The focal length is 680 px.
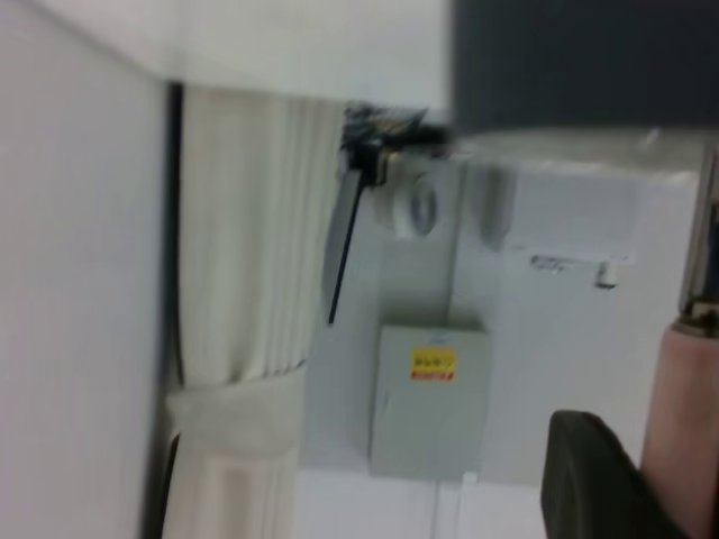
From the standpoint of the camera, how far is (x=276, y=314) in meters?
0.771

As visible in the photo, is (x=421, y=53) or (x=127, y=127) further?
(x=127, y=127)

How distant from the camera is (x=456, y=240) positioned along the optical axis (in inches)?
116.72

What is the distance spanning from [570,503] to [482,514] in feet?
10.492

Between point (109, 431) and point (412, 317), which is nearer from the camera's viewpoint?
point (109, 431)

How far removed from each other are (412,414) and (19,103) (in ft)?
9.088

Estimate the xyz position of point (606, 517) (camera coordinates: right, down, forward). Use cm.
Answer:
(3.2, 3.1, 8.9)

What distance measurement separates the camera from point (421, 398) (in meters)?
3.025

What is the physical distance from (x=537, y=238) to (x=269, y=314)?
2.209 m

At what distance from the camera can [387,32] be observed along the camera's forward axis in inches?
15.22

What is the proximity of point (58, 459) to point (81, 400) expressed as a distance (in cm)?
5.0

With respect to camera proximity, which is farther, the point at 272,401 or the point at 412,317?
the point at 412,317

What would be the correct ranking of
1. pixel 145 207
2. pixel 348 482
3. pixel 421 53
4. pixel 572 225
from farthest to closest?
pixel 348 482, pixel 572 225, pixel 145 207, pixel 421 53

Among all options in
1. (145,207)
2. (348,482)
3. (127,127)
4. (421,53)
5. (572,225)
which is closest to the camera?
(421,53)

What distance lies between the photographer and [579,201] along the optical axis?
2.758 meters

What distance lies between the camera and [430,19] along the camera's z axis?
35.0 centimetres

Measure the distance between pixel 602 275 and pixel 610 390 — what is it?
50.7 cm

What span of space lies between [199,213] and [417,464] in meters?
2.543

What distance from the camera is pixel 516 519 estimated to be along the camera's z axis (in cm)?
307.1

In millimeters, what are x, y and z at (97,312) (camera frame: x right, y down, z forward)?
(-209, 30, 562)

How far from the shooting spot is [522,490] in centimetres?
306.2

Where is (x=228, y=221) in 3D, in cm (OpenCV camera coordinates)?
(-13.3, -5.7, 72.9)

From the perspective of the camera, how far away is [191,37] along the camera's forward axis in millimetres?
455
